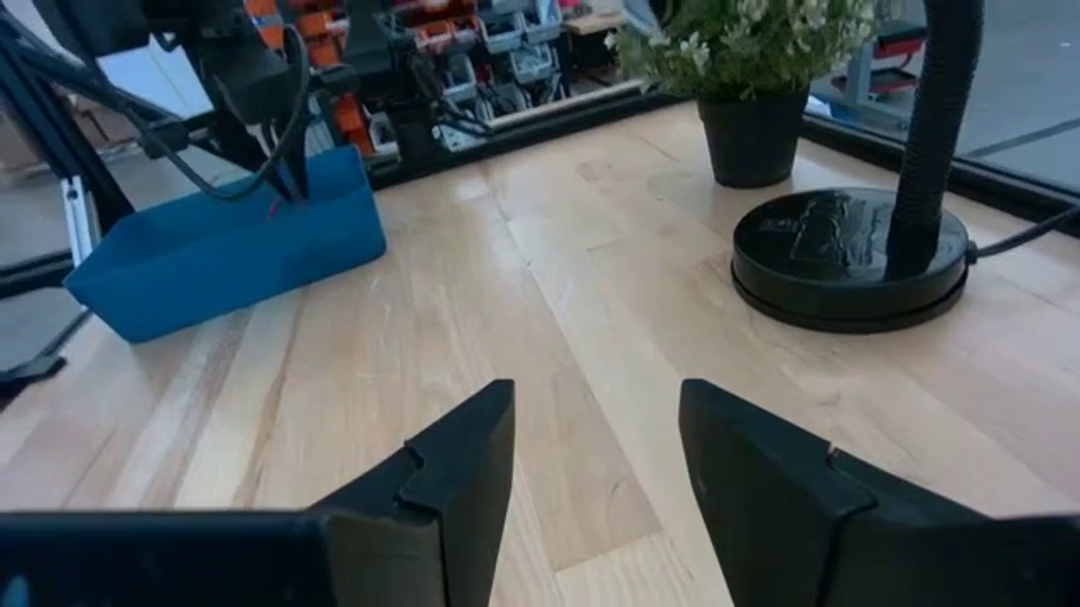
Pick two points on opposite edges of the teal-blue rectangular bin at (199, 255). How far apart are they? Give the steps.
Actual span ~ 24.0 cm
Edge pixels: (77, 299), (372, 197)
Apparent span = sqrt((372 - 77)**2 + (299 - 197)**2) = 312 px
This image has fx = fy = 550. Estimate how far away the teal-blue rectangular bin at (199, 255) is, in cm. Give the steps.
Depth = focal length * actual span / apparent span = 550 * 24.0 / 312 = 42.3 cm
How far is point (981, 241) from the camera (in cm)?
32.7
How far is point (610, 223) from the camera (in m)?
0.46
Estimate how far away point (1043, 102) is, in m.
2.42
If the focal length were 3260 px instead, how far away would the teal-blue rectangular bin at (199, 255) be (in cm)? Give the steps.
Depth = focal length * actual span / apparent span = 3260 * 24.0 / 312 = 250.8 cm
